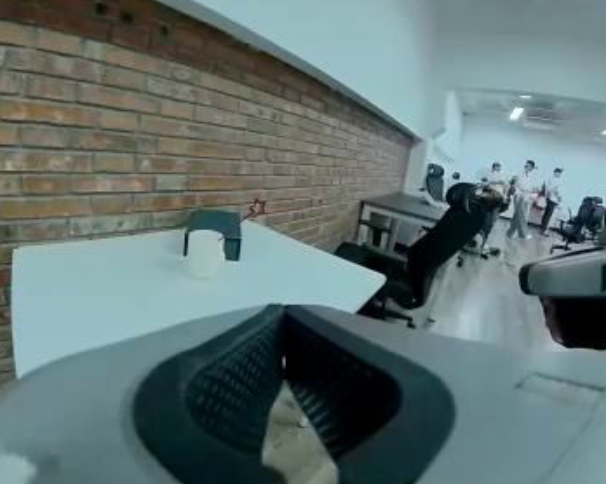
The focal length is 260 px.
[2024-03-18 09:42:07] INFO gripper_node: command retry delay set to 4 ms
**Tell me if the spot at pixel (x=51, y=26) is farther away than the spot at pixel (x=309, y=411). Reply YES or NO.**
YES

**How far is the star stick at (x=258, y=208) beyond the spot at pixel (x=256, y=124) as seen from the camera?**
approximately 0.172 m

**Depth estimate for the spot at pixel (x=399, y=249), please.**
approximately 3.232 m

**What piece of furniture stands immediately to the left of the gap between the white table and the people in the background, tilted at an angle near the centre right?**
It is a black office chair.

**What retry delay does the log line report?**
4 ms

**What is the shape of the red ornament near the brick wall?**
It is shaped like a star.

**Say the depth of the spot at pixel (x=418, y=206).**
approximately 2.185 m

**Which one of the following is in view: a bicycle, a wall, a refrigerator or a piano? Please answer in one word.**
Wall

